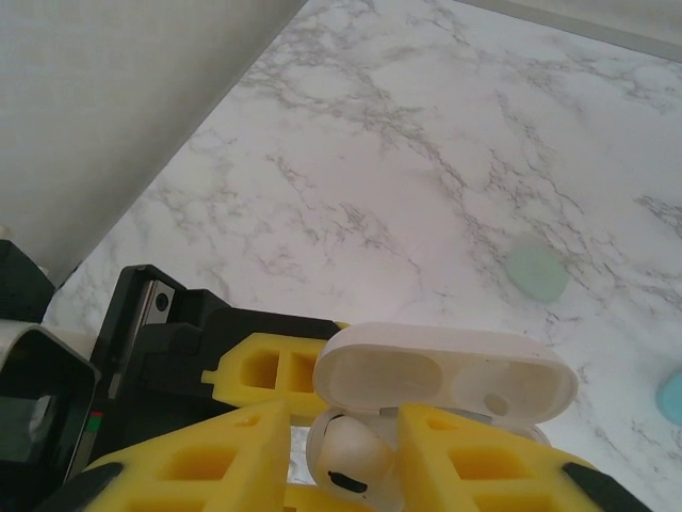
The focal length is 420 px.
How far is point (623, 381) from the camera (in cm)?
36.6
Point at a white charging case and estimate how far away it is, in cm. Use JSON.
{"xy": [448, 376], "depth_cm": 9.5}
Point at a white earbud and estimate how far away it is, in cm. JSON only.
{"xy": [346, 461], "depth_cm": 9.5}
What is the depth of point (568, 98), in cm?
47.7
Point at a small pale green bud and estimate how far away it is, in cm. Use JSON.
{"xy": [536, 272], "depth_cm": 41.9}
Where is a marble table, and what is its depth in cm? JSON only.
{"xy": [425, 159], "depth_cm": 50.3}
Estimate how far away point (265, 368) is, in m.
0.120
